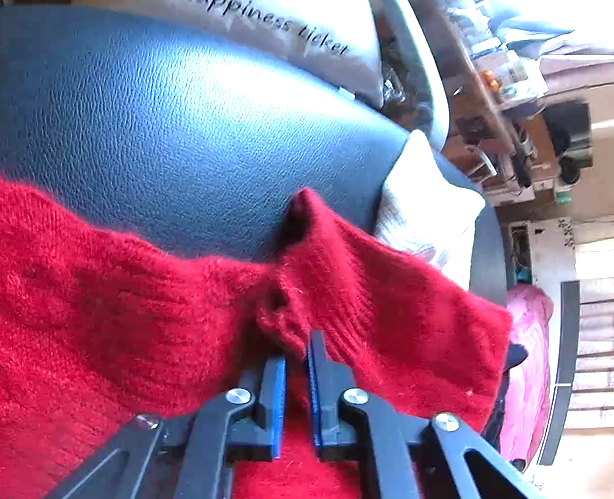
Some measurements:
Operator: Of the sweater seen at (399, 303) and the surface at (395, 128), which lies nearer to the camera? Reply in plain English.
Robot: Between the sweater seen at (399, 303) and the surface at (395, 128), the one closer to the camera is the sweater seen at (399, 303).
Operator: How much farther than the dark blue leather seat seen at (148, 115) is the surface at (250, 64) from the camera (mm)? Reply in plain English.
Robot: The additional distance from the camera to the surface at (250, 64), beyond the dark blue leather seat seen at (148, 115), is 45 millimeters.
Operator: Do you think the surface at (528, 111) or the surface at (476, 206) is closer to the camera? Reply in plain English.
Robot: Of the surface at (528, 111) and the surface at (476, 206), the camera is closer to the surface at (476, 206).
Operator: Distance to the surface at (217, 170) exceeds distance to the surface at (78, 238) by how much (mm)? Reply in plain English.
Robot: In this image, the surface at (217, 170) is behind the surface at (78, 238) by roughly 44 millimeters.
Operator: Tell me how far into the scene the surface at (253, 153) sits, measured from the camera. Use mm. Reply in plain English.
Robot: Judging by eye, the surface at (253, 153) is 147 millimeters from the camera.
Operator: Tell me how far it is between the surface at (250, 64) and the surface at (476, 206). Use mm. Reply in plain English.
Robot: The distance separating the surface at (250, 64) and the surface at (476, 206) is roughly 269 millimeters.
